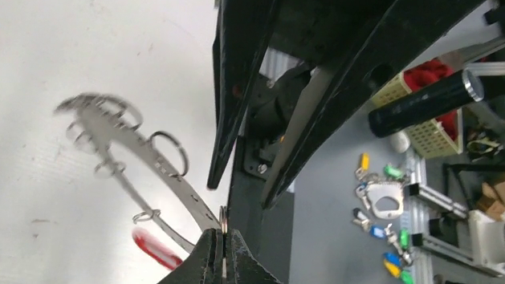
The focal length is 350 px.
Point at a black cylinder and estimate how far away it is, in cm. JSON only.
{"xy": [457, 91], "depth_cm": 65.7}
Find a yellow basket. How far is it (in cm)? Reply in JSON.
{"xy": [433, 144], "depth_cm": 87.2}
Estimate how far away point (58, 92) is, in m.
0.418
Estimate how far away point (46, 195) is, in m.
0.385
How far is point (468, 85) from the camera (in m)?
0.645
